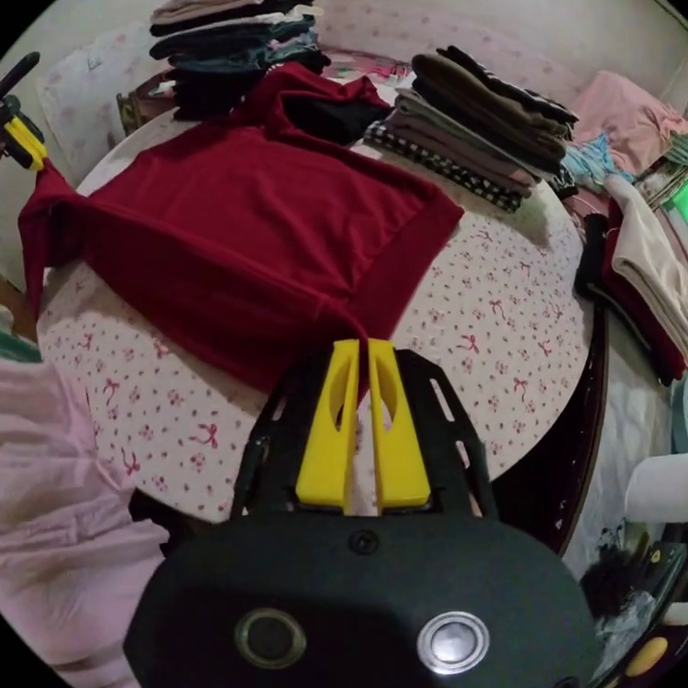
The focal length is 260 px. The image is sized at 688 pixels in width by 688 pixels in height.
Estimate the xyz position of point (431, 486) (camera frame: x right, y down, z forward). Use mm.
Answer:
(23, 38, 59)

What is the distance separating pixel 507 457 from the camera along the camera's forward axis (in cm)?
25.7

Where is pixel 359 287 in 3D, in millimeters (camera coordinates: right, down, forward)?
(18, -69, 309)

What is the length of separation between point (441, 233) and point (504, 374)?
0.755 ft

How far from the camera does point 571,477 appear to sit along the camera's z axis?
25.3 centimetres

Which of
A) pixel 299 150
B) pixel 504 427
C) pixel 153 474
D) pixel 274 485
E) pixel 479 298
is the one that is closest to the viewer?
pixel 274 485

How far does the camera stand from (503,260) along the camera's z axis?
375 millimetres

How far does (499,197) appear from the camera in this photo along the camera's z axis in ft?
1.403

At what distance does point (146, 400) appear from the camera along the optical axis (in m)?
0.245

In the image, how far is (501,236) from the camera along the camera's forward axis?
1.315ft

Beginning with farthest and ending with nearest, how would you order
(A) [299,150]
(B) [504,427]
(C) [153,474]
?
(A) [299,150] → (B) [504,427] → (C) [153,474]

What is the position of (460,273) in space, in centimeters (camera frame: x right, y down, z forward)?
(17.2, -10.5, 35.1)

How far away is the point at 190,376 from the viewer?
0.852 ft

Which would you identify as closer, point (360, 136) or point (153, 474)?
point (153, 474)

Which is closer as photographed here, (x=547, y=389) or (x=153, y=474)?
(x=153, y=474)

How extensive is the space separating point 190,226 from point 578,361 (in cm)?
66.1

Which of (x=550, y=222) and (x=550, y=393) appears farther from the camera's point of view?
(x=550, y=222)

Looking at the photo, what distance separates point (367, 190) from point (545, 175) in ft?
1.273

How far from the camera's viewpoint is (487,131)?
0.337 metres

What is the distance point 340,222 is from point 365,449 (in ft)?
0.981

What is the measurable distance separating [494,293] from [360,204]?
0.815ft

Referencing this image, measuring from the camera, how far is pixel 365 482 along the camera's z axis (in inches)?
9.38

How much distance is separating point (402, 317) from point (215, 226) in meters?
0.300
